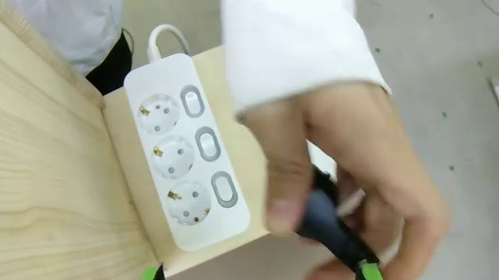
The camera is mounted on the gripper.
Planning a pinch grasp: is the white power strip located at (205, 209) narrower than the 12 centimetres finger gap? yep
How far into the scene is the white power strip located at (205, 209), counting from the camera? I'd estimate 11.3 inches.
